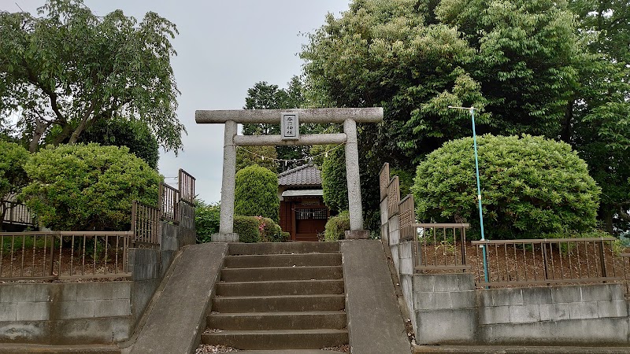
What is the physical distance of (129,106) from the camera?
442 inches

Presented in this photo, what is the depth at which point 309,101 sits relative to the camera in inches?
607

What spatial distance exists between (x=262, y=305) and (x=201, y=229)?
574 cm

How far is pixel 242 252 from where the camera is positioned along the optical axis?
881cm

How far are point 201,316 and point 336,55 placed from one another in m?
8.75

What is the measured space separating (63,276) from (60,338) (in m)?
0.82

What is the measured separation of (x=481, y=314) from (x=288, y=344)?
2.69 meters

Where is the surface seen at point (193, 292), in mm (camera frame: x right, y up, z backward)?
(-1941, -1841, -7047)

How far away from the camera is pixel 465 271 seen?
20.4 ft

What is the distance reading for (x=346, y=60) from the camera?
1244 centimetres

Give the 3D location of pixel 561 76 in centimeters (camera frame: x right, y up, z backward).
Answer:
(625, 254, -1118)

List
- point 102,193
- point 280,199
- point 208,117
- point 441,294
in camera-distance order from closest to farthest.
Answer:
point 441,294 < point 102,193 < point 208,117 < point 280,199

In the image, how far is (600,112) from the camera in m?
12.0

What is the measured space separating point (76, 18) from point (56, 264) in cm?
577

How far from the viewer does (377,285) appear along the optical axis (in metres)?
7.13

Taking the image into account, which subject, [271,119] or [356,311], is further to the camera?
[271,119]

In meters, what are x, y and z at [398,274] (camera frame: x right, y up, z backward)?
(1.38, -1.60, -7.27)

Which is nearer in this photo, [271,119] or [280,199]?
[271,119]

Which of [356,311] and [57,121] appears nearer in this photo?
[356,311]

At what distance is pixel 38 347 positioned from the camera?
5840mm

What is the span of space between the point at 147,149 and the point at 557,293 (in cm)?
1403

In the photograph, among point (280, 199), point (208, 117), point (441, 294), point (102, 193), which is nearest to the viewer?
point (441, 294)

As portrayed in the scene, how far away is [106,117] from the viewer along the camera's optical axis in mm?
11914
